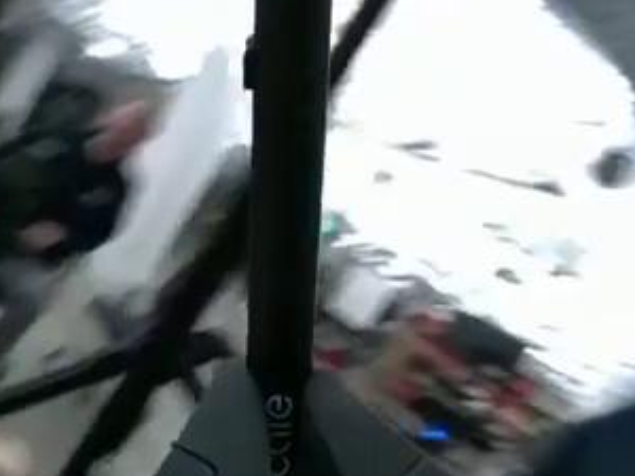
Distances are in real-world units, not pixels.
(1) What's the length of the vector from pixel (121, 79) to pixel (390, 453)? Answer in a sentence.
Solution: The distance separating pixel (121, 79) and pixel (390, 453) is roughly 2.96 meters.
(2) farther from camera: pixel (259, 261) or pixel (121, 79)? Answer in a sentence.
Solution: Given pixel (259, 261) and pixel (121, 79), the farther one from the lens is pixel (121, 79).
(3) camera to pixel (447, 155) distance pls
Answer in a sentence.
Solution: Measured from the camera, pixel (447, 155) is 3.86 meters away.
